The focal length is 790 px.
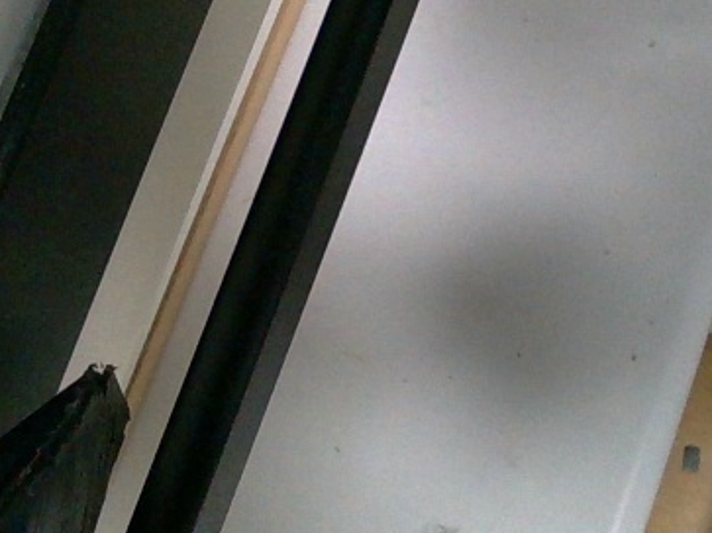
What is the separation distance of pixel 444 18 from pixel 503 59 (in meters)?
0.025

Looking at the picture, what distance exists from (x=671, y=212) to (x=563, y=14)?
0.245ft

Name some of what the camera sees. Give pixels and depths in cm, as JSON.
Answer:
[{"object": "handle", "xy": [318, 167], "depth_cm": 9.2}]

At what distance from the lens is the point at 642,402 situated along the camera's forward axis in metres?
0.241

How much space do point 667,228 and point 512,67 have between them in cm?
7.2

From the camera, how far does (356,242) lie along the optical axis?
263 millimetres

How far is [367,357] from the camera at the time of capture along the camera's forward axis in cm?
25.8

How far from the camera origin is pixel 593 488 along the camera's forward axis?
242 millimetres

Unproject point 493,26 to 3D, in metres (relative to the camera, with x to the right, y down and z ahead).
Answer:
(0.047, -0.082, 0.261)

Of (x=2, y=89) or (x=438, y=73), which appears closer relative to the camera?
(x=2, y=89)

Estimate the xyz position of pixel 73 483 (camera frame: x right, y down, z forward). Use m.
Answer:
(-0.032, 0.024, 0.089)

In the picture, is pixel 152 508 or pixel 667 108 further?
pixel 667 108

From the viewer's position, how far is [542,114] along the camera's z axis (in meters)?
0.255

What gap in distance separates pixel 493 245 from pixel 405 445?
7.0 cm

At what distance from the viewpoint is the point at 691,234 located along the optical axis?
0.243 m

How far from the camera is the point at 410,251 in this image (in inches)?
10.20

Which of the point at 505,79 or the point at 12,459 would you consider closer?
the point at 12,459

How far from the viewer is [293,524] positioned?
0.258 metres
